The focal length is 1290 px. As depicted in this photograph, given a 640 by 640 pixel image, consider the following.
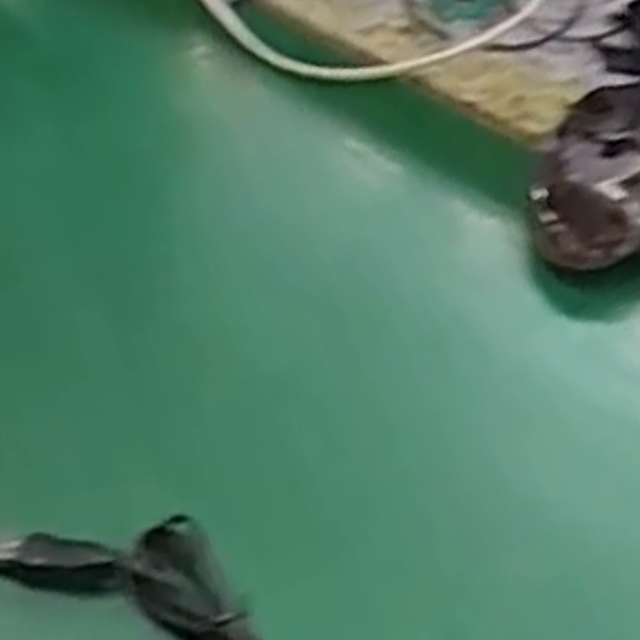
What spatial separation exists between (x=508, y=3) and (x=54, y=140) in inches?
9.02

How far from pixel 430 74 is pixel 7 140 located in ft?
0.71

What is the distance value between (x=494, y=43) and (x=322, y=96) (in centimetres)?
8.6

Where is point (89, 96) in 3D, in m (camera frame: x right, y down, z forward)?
(-0.110, -0.108, 0.630)

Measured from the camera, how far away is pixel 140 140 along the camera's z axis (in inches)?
24.49

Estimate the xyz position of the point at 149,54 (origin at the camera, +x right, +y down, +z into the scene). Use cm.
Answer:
(-8.3, -12.9, 63.2)

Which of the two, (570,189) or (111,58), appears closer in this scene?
(570,189)

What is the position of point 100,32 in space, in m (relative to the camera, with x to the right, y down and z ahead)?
(-0.111, -0.146, 0.659)

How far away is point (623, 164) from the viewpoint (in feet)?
1.66

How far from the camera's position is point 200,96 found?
2.015ft

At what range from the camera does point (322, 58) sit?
611mm

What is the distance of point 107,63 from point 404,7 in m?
0.15

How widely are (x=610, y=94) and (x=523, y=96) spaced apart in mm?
45

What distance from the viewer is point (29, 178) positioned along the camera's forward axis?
0.65 meters

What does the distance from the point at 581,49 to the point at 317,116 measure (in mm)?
129

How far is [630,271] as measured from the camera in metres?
0.53

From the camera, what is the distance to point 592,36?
1.976 feet

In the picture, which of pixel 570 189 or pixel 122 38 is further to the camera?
pixel 122 38

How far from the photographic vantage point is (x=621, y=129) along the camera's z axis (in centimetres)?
50.6

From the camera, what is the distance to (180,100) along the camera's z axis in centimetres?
61.6
